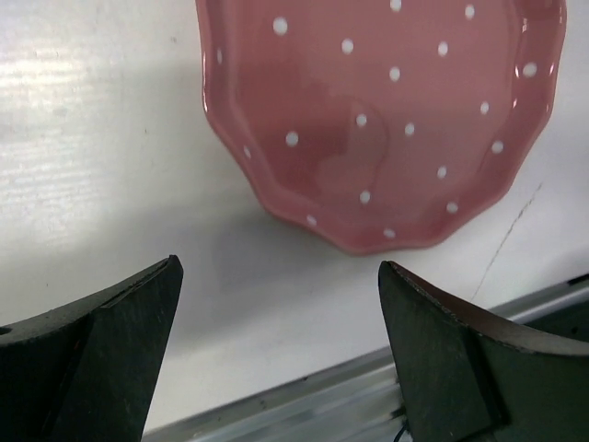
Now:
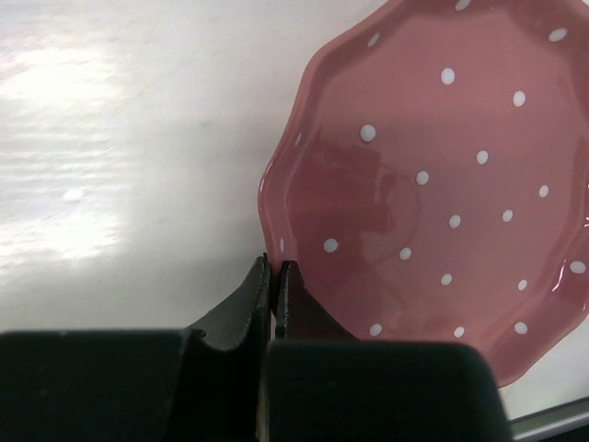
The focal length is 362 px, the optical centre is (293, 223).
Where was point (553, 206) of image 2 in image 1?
[496, 100]
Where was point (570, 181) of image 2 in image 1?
[509, 76]
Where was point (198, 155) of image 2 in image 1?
[170, 71]
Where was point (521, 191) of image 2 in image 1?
[465, 87]
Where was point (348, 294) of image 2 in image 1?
[319, 190]
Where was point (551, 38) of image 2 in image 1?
out of view
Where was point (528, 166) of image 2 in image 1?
[469, 63]
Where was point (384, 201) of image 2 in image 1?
[341, 102]
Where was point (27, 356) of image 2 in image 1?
on the gripper
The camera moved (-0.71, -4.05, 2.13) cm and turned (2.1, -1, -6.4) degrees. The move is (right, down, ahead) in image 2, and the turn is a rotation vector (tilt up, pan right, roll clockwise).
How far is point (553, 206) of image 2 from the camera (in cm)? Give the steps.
In image 1: (496, 100)
Lens distortion: small
Corrected for the turn = (496, 100) rotated by (-2.1, 1, 6.4) degrees = (514, 137)
Disparity in y = 137 - 206 = -69 px
Pixels from centre = 137 - 223 = -86 px
Depth = (focal length · move down - pixels from centre · move ahead) / disparity = (362 · (-4.05) - (-86) · 2.13) / (-69) = (-1466.1 - (-183.18)) / (-69) = -1282.92 / (-69) = 18.6 cm
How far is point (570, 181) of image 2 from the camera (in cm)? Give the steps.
In image 1: (509, 76)
Lens distortion: small
Corrected for the turn = (509, 76) rotated by (-2.1, 1, 6.4) degrees = (529, 115)
Disparity in y = 115 - 181 = -66 px
Pixels from centre = 115 - 223 = -108 px
Depth = (focal length · move down - pixels from centre · move ahead) / disparity = (362 · (-4.05) - (-108) · 2.13) / (-66) = (-1466.1 - (-230.04)) / (-66) = -1236.06 / (-66) = 18.7 cm
